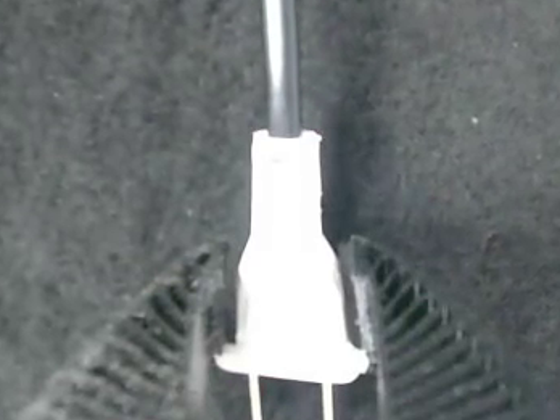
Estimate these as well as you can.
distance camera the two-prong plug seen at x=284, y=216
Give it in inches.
4.5 in.

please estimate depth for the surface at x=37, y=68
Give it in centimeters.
13.1 cm.

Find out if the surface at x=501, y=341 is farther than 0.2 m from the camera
No.

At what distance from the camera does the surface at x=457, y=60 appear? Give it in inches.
5.0 in.

